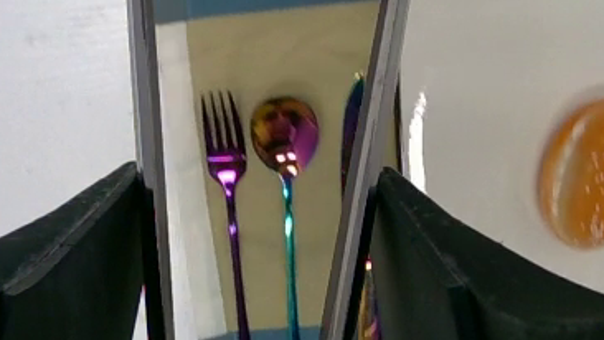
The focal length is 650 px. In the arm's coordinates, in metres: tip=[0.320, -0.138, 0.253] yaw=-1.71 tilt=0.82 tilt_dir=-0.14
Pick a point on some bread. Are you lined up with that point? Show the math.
Bread: pixel (598, 174)
Where the gripper would land if lowered straight down: (275, 108)
Offset right in the image ≈ 0.172 m
Offset up in the image ≈ -0.032 m
Image right, in the arm's axes = (cos(yaw), sin(yaw)) = (cos(-1.71), sin(-1.71)) = (-0.139, -0.990)
Image up, in the arm's axes = (-sin(yaw), cos(yaw)) = (0.990, -0.139)
Move = offset right · image right + offset up · image up = 0.172 · (-0.139, -0.990) + (-0.032) · (0.990, -0.139) = (-0.056, -0.166) m
New position = tip + move = (0.320, -0.138) + (-0.056, -0.166) = (0.264, -0.304) m
Distance to move = √((-0.056)² + (-0.166)²) = 0.175 m
Lined up (within 0.02 m)? 0.175 ≥ 0.02, so no
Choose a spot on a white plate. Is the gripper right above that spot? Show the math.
White plate: pixel (514, 47)
Where the gripper would land if lowered straight down: (275, 108)
Offset right in the image ≈ 0.134 m
Offset up in the image ≈ 0.035 m
Image right, in the arm's axes = (cos(yaw), sin(yaw)) = (cos(-1.71), sin(-1.71)) = (-0.139, -0.990)
Image up, in the arm's axes = (-sin(yaw), cos(yaw)) = (0.990, -0.139)
Move = offset right · image right + offset up · image up = 0.134 · (-0.139, -0.990) + 0.035 · (0.990, -0.139) = (0.016, -0.138) m
New position = tip + move = (0.320, -0.138) + (0.016, -0.138) = (0.336, -0.276) m
Distance to move = √(0.016² + (-0.138)²) = 0.139 m
Lined up (within 0.02 m)? 0.139 ≥ 0.02, so no
